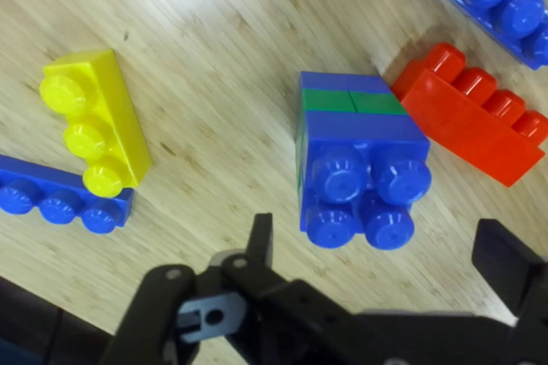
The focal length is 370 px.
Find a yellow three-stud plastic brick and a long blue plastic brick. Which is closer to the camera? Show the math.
Yellow three-stud plastic brick: pixel (82, 90), depth ≈ 23.4 cm
Long blue plastic brick: pixel (26, 185), depth ≈ 30.0 cm
Compare the depths: 23.4 < 30.0
Answer: yellow three-stud plastic brick
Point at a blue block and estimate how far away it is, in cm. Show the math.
Location: (315, 80)
Edges: (299, 80), (387, 85)
Span in the image = √((387 - 299)² + (85 - 80)²) = 88 px
Physical span ≈ 6.3 cm
Distance from the camera = focal length · physical span / span in the image = 370 · 6.3 / 88 = 26.5 cm
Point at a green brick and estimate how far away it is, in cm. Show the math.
Location: (371, 103)
Edges: (354, 102), (401, 104)
Span in the image = √((401 - 354)² + (104 - 102)²) = 47 px
Physical span ≈ 3.0 cm
Distance from the camera = focal length · physical span / span in the image = 370 · 3.0 / 47 = 23.6 cm
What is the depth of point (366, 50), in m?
0.28
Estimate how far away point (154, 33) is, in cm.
26.6
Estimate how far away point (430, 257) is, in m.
0.40
